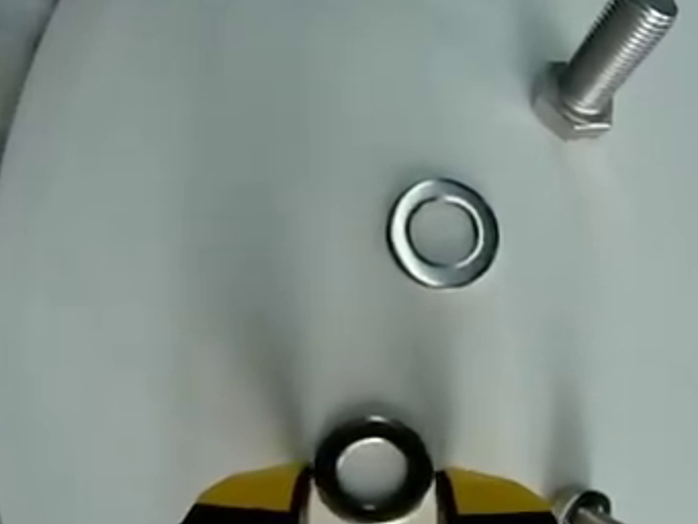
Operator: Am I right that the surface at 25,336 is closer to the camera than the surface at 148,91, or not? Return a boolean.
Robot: True
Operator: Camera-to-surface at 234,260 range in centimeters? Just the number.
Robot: 14
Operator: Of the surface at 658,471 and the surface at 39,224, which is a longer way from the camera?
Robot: surface at 39,224
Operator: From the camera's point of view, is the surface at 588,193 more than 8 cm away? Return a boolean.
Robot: True
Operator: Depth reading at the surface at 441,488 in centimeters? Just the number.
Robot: 9
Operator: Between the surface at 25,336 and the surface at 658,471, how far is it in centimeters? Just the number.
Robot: 24
